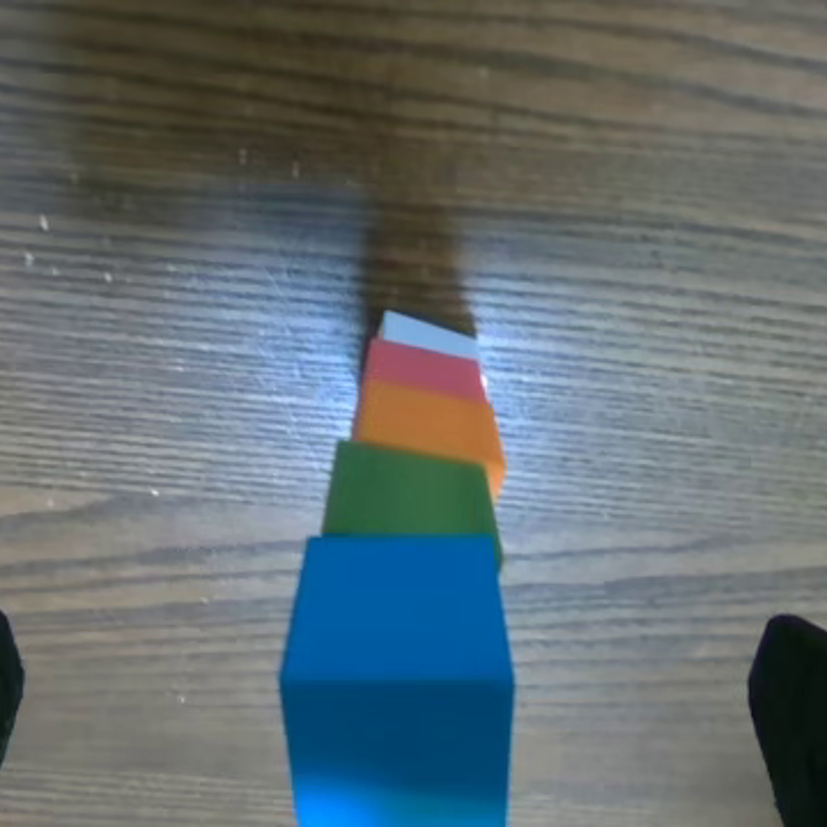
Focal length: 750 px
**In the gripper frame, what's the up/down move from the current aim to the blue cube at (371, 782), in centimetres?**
Roughly 0.6 centimetres down.

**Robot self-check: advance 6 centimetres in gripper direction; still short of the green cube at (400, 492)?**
No

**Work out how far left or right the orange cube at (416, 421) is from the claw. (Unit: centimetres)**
From here, 0.5 centimetres to the right.

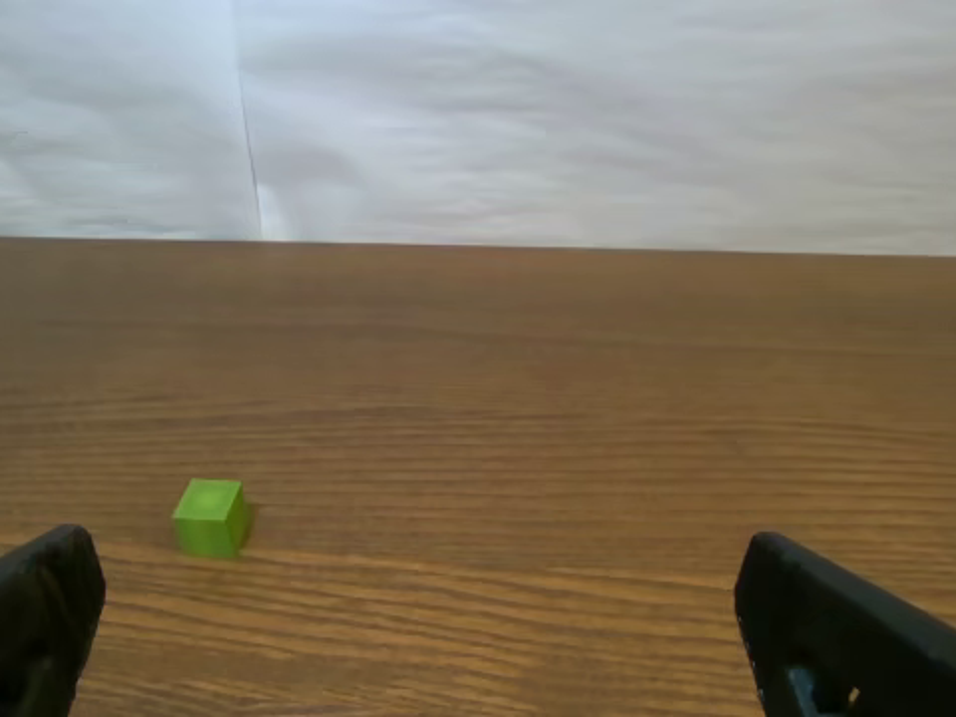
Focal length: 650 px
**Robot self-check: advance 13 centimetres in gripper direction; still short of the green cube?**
Yes

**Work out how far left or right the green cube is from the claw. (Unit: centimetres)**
From here, 9.9 centimetres to the left.

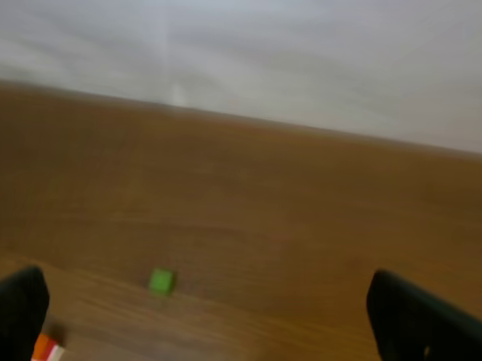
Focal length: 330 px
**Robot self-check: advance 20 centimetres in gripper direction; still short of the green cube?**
Yes

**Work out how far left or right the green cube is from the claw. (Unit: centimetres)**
From here, 6.7 centimetres to the left.

